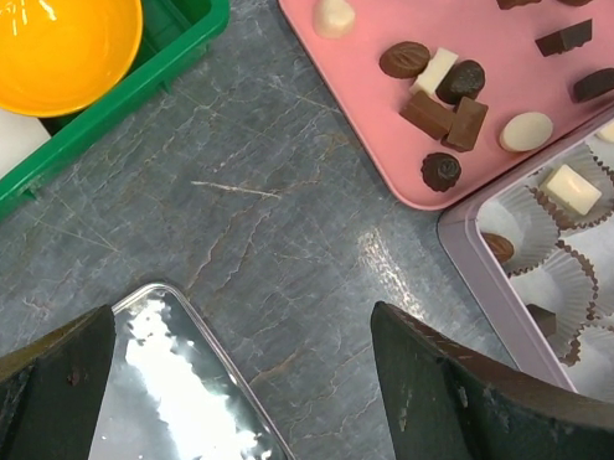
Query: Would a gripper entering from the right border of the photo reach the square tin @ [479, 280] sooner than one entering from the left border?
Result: yes
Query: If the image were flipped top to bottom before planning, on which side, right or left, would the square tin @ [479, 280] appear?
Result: right
